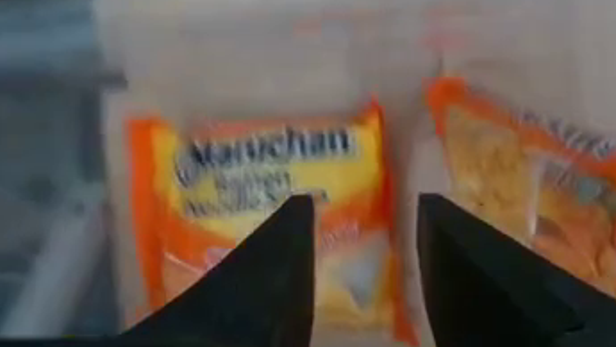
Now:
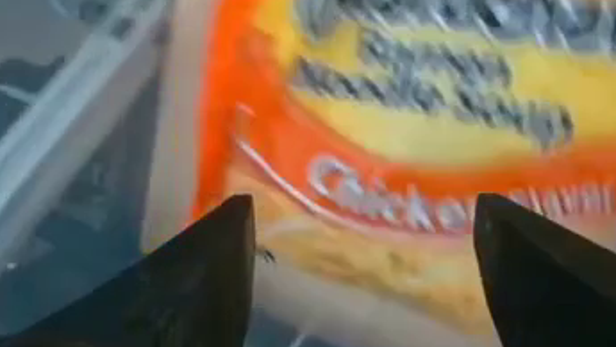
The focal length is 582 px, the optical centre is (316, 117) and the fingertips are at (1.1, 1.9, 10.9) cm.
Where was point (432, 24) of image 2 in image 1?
[245, 163]
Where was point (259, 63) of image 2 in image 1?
[163, 209]
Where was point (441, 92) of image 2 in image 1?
[259, 197]
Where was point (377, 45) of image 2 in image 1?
[222, 182]
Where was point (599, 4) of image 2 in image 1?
[322, 132]
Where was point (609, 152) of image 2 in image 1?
[351, 205]
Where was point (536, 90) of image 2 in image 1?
[305, 183]
